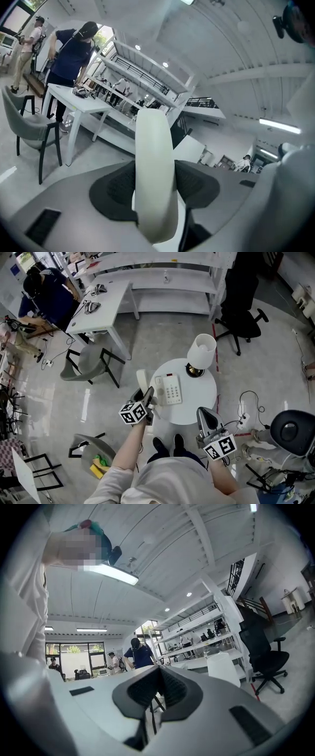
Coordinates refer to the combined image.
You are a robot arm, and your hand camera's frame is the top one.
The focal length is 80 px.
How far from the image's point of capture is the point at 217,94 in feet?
7.53

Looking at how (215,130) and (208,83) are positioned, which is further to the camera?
(215,130)

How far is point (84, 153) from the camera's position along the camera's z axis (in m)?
0.93

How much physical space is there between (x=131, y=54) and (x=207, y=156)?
525.0 centimetres

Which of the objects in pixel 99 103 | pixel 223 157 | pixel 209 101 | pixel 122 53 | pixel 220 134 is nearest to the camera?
pixel 99 103

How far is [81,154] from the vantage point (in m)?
0.88

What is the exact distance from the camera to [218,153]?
371.2 centimetres

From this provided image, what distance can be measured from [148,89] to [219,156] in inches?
185.05

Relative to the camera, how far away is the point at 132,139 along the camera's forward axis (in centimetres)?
210.2

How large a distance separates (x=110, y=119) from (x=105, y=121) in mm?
132

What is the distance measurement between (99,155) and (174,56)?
108.62 inches

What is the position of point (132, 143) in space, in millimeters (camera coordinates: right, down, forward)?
(-604, 444, 1882)

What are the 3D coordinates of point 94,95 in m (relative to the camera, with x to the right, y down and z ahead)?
(-0.937, -0.452, 0.952)

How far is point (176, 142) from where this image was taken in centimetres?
170.6

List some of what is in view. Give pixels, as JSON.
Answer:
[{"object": "tube light", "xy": [280, 126]}, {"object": "handset", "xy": [154, 174]}]

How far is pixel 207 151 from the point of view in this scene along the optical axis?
4030mm

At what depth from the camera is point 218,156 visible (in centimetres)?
365.5

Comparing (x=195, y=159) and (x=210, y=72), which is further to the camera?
(x=210, y=72)
